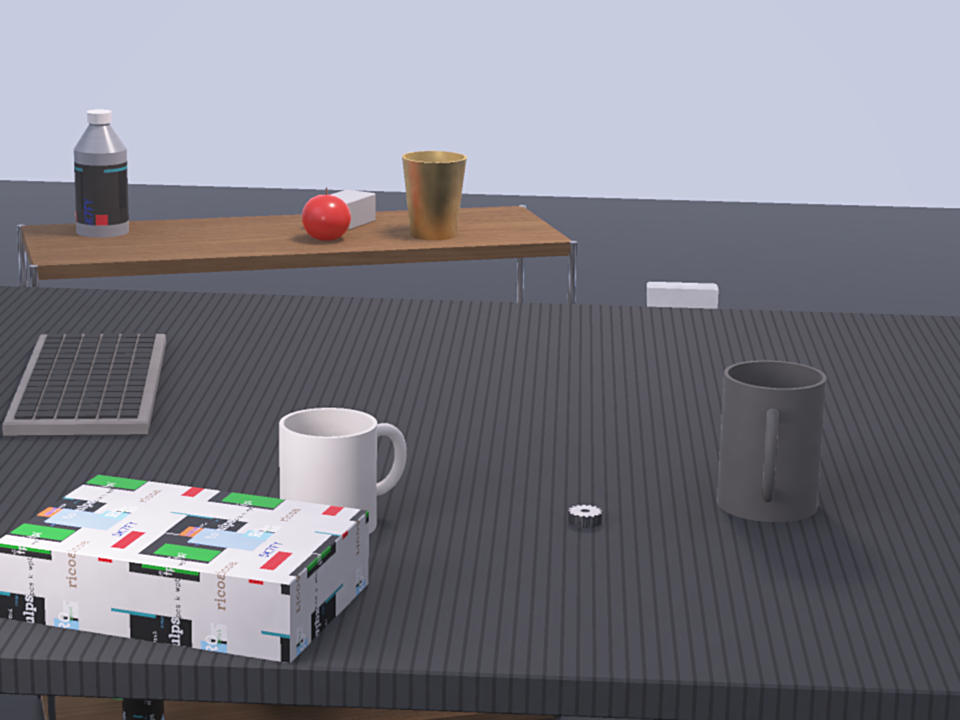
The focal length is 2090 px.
Q: Estimate the real-world distance between the mug at (336, 458) and the spot at (39, 458). Reply in plain English.
A: 0.34 meters
Q: What depth would a depth sensor at the camera report for the spot at (751, 366)? Reply in plain English.
A: It's 1.77 meters away.
Q: What margin of depth does the keyboard at (88, 386) have over the mug at (336, 458)? Reply in plain English.
A: Estimated 0.35 meters.
Q: Distance, the keyboard at (88, 386) to the spot at (263, 525)? Reply in plain English.
A: It's about 0.52 meters.
Q: Work out how far the gear at (585, 516) is from the camera's viewpoint. Reply in plain English.
A: That's 1.70 meters.
Q: Are the camera and the spot at (378, 434) separated by more than 0.68 meters?
A: Yes
Q: I want to know how far the spot at (346, 552) is from the camera. Reply in plain English.
A: 1.52 meters from the camera.
Q: How far would I have to move to get from the spot at (346, 552) to the gear at (585, 516) in a straight line? Reply in plain English.
A: ~0.25 meters
